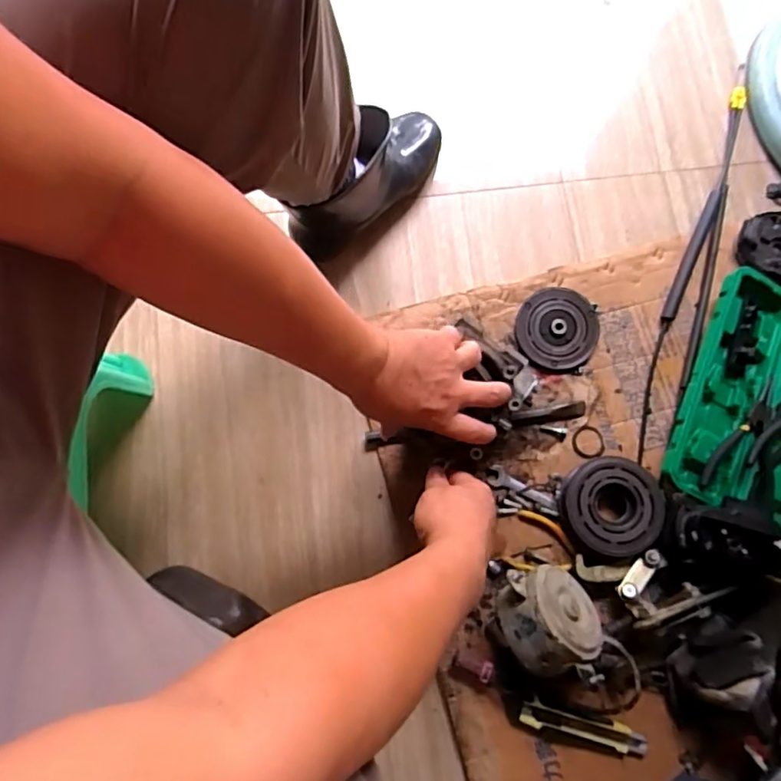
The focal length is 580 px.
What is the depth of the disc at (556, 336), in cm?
73.9
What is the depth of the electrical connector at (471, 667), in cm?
64.5
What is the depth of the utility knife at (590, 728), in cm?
64.2
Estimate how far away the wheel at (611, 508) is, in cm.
68.0
